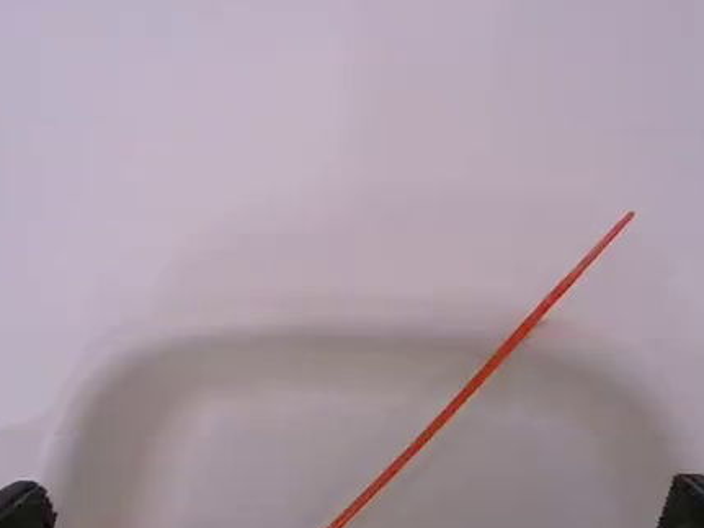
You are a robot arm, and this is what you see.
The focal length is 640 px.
**How far away from the viewer does point 82,517 sit?
1) 28.4 centimetres
2) 19.3 centimetres**
2

**Is distance camera to point 84,234 smaller than 10 centimetres?
1) No
2) Yes**
1

**How far does the camera sit from point 355,201?
1) 49.1 centimetres
2) 25.3 centimetres**
2

**Estimate the distance between the camera and point 288,123.
1) 96.7 centimetres
2) 63.3 centimetres
3) 41.4 centimetres
4) 27.1 centimetres**
4

